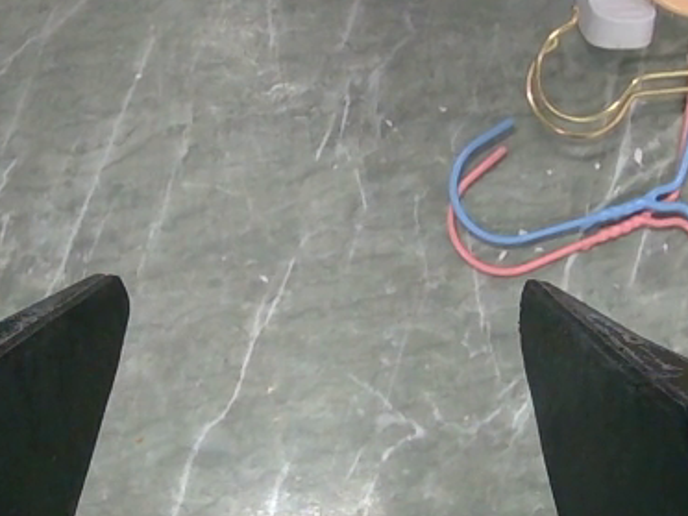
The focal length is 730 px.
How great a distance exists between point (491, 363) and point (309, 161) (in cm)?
13.1

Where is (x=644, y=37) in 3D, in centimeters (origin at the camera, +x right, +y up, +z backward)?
(13.5, 9.9, -31.9)

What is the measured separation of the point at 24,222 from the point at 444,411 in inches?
8.97

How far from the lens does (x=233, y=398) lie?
1.177ft

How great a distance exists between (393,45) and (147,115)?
0.127 m

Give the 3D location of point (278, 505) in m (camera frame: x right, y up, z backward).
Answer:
(-0.032, -0.120, -0.359)

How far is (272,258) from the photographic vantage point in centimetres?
35.5

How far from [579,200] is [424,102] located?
88 mm

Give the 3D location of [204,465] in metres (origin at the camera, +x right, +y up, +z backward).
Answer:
(-0.068, -0.101, -0.361)

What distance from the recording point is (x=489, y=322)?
35.0 centimetres

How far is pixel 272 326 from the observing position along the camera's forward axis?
1.169 feet

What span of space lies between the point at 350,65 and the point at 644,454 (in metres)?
0.282

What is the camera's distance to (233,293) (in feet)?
1.172

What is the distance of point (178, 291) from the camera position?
359 mm

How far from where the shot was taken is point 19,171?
0.362 meters

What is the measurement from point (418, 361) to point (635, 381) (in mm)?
254

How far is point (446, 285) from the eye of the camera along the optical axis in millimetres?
351

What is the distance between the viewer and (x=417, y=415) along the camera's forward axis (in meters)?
0.353
